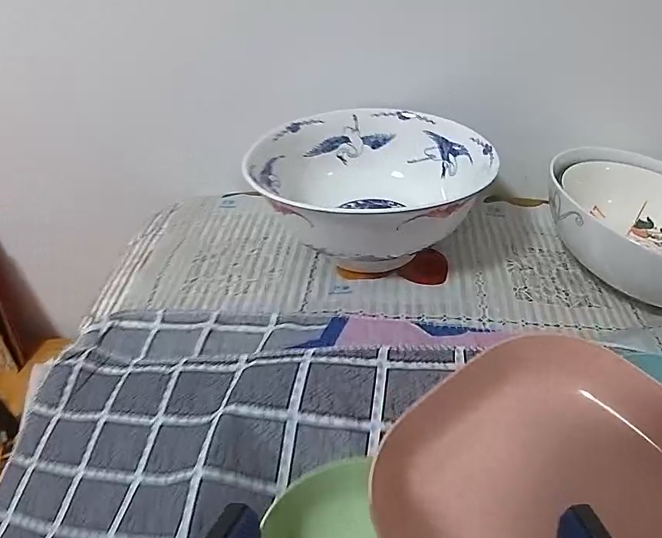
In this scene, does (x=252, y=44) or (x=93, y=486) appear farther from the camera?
(x=252, y=44)

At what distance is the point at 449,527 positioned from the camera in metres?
0.158

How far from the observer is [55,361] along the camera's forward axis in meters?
0.290

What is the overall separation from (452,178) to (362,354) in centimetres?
18.0

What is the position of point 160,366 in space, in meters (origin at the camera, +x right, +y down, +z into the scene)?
(-0.110, 0.056, 0.284)

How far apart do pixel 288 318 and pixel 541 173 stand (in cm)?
27.9

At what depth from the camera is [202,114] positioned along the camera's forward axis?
1.406 feet

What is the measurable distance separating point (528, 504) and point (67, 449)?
0.255m

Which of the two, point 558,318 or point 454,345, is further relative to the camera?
point 558,318

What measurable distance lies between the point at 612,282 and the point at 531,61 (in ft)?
0.686

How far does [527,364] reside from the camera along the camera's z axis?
0.200 meters

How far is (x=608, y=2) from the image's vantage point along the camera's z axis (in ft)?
1.033

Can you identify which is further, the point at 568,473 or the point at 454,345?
the point at 454,345

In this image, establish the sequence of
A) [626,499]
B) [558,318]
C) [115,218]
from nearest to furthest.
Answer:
[626,499] < [558,318] < [115,218]

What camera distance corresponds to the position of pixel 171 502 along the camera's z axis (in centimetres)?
19.6

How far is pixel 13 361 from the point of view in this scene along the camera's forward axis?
55.3cm

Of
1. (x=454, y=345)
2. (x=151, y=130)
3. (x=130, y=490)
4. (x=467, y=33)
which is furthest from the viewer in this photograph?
(x=151, y=130)

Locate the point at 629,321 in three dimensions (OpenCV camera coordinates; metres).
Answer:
(0.212, 0.029, 0.290)

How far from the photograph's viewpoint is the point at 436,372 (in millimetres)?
244

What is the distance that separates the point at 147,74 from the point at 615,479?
48.0cm

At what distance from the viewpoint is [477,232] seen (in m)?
0.385

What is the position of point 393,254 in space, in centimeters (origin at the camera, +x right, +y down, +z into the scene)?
(4.0, -1.0, 30.7)

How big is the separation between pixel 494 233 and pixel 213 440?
0.918 feet
